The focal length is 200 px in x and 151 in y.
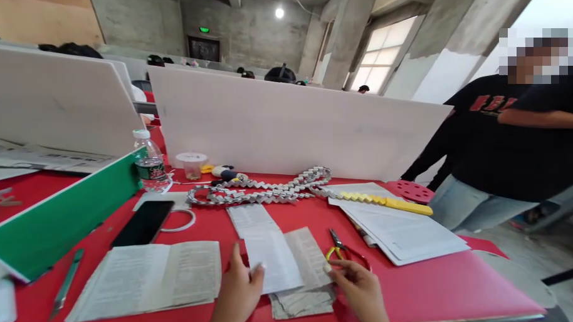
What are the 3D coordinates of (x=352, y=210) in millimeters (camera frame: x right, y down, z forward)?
(195, 198, 577)

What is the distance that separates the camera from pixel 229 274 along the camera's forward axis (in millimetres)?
260

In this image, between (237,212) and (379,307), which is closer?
(379,307)

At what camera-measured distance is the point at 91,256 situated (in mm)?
315

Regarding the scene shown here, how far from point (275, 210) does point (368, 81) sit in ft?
18.85

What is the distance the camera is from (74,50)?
34.34 inches

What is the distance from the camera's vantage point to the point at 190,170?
24.96 inches

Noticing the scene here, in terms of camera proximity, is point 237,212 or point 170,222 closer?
point 170,222

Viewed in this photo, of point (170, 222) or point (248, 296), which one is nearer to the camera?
point (248, 296)

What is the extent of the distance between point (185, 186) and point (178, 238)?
0.792 ft

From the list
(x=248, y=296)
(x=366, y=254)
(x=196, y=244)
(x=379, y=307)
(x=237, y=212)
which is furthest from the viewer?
(x=237, y=212)

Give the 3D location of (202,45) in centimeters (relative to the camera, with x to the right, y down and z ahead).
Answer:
(-231.8, -410.2, 582.4)

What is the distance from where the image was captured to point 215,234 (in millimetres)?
414

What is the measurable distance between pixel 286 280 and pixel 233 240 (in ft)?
0.52

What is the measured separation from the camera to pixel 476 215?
3.225 ft

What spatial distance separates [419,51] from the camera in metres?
1.96

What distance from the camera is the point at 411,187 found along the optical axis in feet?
4.48

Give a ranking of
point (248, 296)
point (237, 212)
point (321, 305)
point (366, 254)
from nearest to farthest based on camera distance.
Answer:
point (248, 296) → point (321, 305) → point (366, 254) → point (237, 212)

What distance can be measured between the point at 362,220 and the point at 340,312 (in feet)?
0.97

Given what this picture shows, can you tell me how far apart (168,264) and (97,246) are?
0.15 meters

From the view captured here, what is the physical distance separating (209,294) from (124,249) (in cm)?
19.4

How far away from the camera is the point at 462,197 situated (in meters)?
0.88

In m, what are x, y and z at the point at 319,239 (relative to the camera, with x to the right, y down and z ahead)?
(0.080, 0.250, 0.448)
